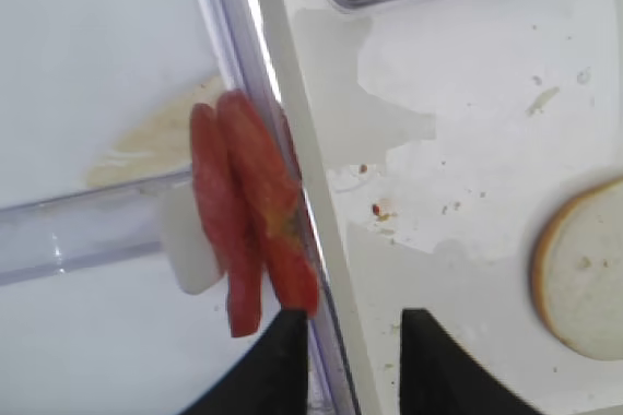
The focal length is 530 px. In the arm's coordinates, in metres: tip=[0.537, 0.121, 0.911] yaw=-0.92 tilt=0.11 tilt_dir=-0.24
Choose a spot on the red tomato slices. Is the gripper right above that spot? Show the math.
Red tomato slices: pixel (257, 206)
Spot straight below the gripper: (326, 202)
Error right in the image ≈ -0.028 m
Error up in the image ≈ 0.010 m
Image right, in the arm's axes = (cos(yaw), sin(yaw)) = (cos(-0.92), sin(-0.92)) = (0.606, -0.796)
Image up, in the arm's axes = (-sin(yaw), cos(yaw)) = (0.796, 0.606)
Move = error right × image right + error up × image up = -0.028 × (0.606, -0.796) + 0.010 × (0.796, 0.606) = (-0.009, 0.028) m
Goal = tip + move = (0.537, 0.121) + (-0.009, 0.028) = (0.528, 0.149) m
Length of the move = √((-0.009)² + 0.028²) = 0.029 m
Lined up (within 0.02 m)? 0.029 ≥ 0.02, so no
